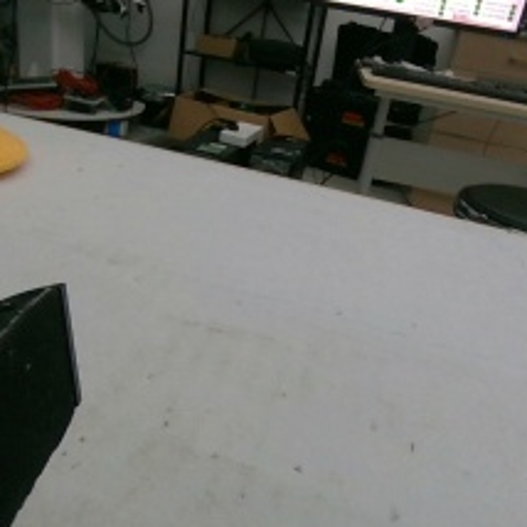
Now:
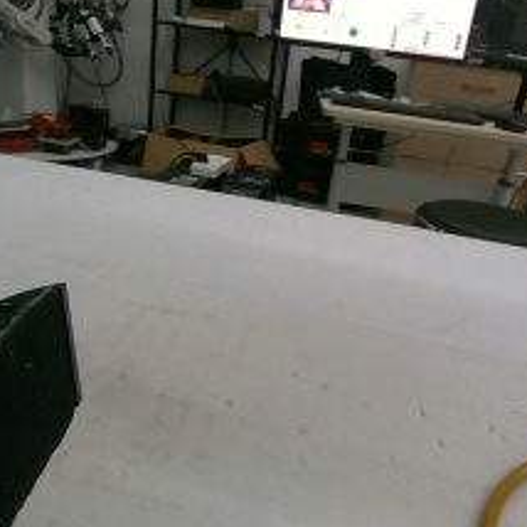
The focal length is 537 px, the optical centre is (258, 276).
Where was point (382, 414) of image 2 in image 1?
[487, 491]
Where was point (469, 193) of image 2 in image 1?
[509, 176]
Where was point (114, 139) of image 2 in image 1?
[141, 100]
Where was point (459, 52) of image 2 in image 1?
[512, 24]
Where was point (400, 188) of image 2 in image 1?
[438, 168]
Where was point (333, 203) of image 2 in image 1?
[366, 179]
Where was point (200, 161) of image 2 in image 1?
[230, 128]
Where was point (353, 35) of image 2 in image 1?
[399, 1]
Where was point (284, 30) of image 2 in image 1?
out of view
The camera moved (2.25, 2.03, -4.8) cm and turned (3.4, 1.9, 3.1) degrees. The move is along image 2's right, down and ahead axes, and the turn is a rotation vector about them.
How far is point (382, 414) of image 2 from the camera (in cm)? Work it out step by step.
Same point in image 1: (487, 491)
Lens distortion: small
Corrected for the turn = (487, 491) rotated by (-3.4, -1.9, -3.1) degrees = (484, 513)
Parallax in x = 484 − 382 = 102 px
Pixels from centre = 484 − 258 = 226 px
Depth = (focal length × move right − pixels from centre × move ahead) ÷ parallax = (537 × 2.25 − 226 × (-4.8)) ÷ 102 = (1208.25 − (-1084.8)) ÷ 102 = 2293.05 ÷ 102 = 22.5 cm
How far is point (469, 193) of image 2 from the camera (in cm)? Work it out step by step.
Same point in image 1: (509, 176)
Lens distortion: small
Corrected for the turn = (509, 176) rotated by (-3.4, -1.9, -3.1) degrees = (481, 197)
Parallax in x = 481 − 469 = 12 px
Pixels from centre = 481 − 258 = 223 px
Depth = (focal length × move right − pixels from centre × move ahead) ÷ parallax = (537 × 2.25 − 223 × (-4.8)) ÷ 12 = (1208.25 − (-1070.4)) ÷ 12 = 2278.65 ÷ 12 = 189.9 cm
